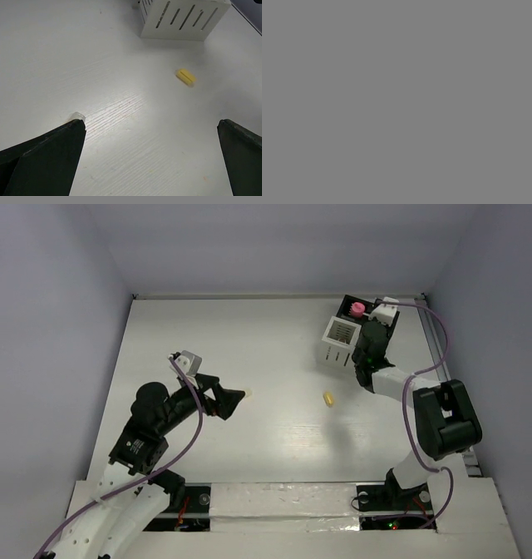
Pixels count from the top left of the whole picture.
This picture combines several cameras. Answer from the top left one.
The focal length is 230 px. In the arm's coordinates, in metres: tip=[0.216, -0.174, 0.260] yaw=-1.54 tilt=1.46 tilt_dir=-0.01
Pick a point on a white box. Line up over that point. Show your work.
White box: pixel (172, 12)
Where the gripper would land: (103, 191)
Gap right in the image ≈ 0.094 m
Gap up in the image ≈ 0.362 m
Image right, in the arm's axes = (cos(yaw), sin(yaw)) = (cos(-1.54), sin(-1.54)) = (0.031, -1.000)
Image up, in the arm's axes = (-sin(yaw), cos(yaw)) = (1.000, 0.031)
Move = gap right * image right + gap up * image up = 0.094 * (0.031, -1.000) + 0.362 * (1.000, 0.031) = (0.365, -0.083) m
Goal = tip + move = (0.216, -0.174) + (0.365, -0.083) = (0.581, -0.257) m
Length of the move = sqrt(0.365^2 + (-0.083)^2) = 0.374 m
Lined up already (within 0.02 m)? 0.374 >= 0.02, so no
